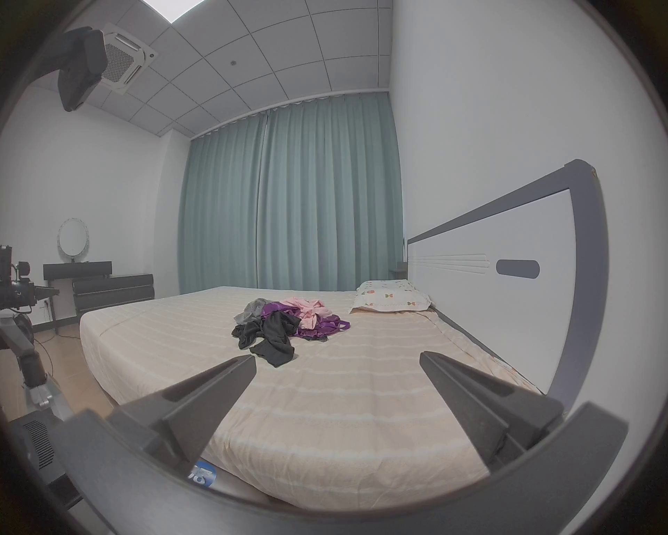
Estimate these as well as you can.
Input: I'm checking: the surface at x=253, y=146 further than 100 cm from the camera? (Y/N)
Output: Y
